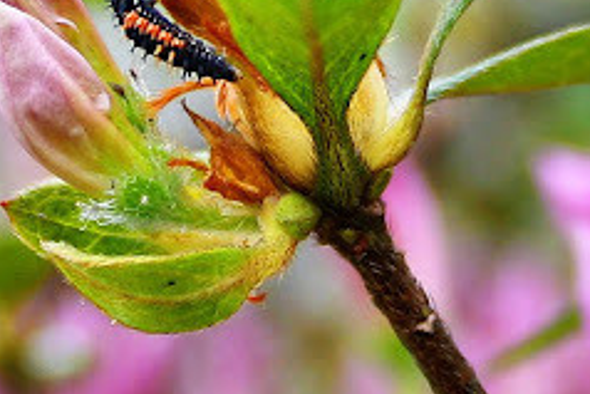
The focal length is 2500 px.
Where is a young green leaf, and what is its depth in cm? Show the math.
Pixel: (152, 256)
Opposite edges: (16, 231), (283, 266)
Span in the image = sqrt((283 - 16)^2 + (266 - 231)^2) = 269 px
Actual span: about 1.6 cm
Depth = focal length * actual span / span in the image = 2500 * 1.6 / 269 = 14.9 cm
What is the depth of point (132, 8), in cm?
15.6
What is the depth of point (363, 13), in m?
0.143
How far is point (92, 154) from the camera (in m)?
0.152
